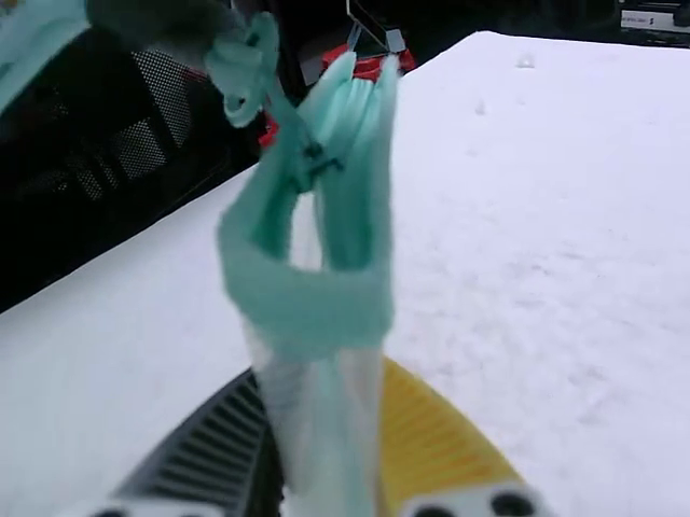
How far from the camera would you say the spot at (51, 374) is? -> Roughly 365mm.
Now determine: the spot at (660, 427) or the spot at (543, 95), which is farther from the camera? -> The spot at (543, 95).
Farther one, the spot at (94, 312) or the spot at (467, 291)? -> The spot at (94, 312).
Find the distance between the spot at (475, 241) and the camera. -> Roughly 376mm.
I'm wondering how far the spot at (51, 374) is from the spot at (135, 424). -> Roughly 101mm.
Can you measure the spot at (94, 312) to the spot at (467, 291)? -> Roughly 305mm.
